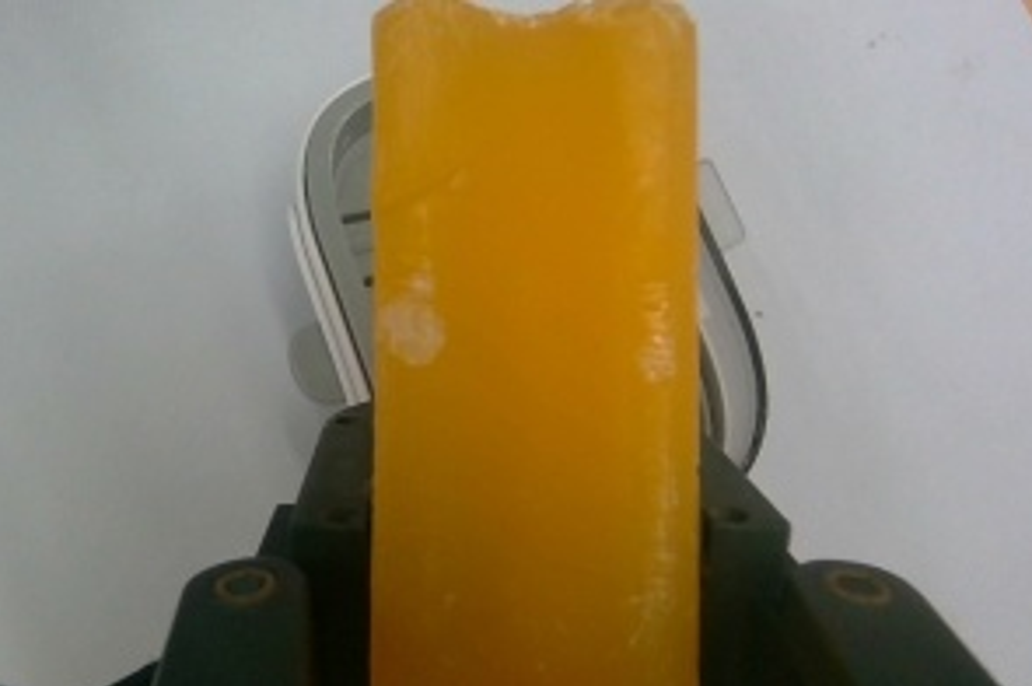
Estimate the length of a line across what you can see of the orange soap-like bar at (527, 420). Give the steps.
Physical span ≈ 3.0 cm
Edge pixels: (376, 420), (694, 420)
Span in pixels = 694 - 376 = 318 px
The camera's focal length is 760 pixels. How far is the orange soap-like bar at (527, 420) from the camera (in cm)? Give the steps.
Distance = focal length × physical span / span in pixels = 760 × 3.0 / 318 = 7.2 cm
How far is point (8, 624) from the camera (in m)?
0.204
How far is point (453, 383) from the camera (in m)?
0.071
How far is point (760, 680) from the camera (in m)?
0.077
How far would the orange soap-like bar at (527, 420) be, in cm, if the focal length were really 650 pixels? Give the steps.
Distance = focal length × physical span / span in pixels = 650 × 3.0 / 318 = 6.1 cm
